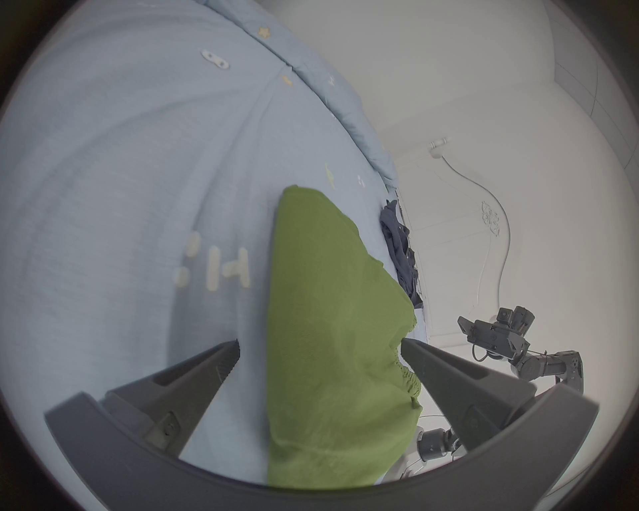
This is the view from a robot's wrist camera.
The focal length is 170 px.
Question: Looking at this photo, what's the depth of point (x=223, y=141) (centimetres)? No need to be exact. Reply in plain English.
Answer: The depth of point (x=223, y=141) is 11cm.

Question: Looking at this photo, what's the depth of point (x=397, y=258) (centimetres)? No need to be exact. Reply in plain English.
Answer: The depth of point (x=397, y=258) is 47cm.

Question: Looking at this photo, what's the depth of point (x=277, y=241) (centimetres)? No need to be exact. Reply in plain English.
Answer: The depth of point (x=277, y=241) is 12cm.

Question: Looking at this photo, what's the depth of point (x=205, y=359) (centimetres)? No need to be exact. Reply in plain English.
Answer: The depth of point (x=205, y=359) is 6cm.

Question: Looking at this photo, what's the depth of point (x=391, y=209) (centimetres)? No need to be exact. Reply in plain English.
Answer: The depth of point (x=391, y=209) is 52cm.

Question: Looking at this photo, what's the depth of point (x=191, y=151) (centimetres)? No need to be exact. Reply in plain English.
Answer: The depth of point (x=191, y=151) is 9cm.

